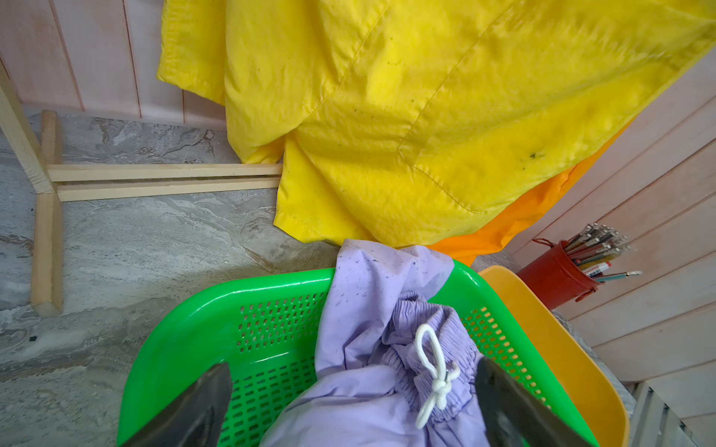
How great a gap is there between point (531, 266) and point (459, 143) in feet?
1.343

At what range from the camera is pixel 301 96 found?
0.861 feet

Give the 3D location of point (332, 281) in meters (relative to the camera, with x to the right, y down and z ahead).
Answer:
(-0.018, 0.048, 0.242)

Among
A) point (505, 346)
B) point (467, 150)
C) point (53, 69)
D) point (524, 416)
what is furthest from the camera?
point (53, 69)

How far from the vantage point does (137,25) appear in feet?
1.124

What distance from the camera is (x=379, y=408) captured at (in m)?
0.212

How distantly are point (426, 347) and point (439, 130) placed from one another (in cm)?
18.7

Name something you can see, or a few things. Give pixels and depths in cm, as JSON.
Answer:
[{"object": "red cup", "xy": [553, 278], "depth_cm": 48.0}, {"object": "green basket", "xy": [232, 286], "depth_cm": 19.9}]

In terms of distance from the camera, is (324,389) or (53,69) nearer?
(324,389)

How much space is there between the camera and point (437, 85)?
0.722 ft

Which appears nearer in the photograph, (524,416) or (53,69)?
(524,416)

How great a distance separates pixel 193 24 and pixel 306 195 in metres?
0.217

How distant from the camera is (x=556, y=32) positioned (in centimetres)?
17.3

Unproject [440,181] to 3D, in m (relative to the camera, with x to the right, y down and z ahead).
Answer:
(0.097, -0.049, 0.275)

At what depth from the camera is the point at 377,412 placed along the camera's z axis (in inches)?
8.20

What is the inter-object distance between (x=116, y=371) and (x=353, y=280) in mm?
216

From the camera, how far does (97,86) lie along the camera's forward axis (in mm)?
366

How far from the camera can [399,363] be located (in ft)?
0.840
